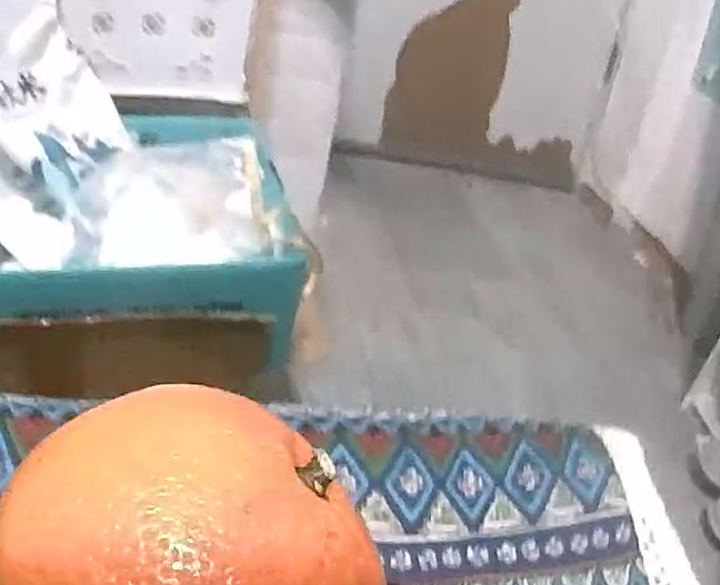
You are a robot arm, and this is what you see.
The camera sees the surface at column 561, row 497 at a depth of 35.6 cm.
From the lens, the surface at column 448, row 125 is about 173.0 cm away.
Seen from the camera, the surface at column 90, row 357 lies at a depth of 52.9 cm.
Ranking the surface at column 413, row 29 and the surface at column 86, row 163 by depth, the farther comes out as the surface at column 413, row 29.
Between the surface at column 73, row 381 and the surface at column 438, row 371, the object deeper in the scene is the surface at column 438, row 371.
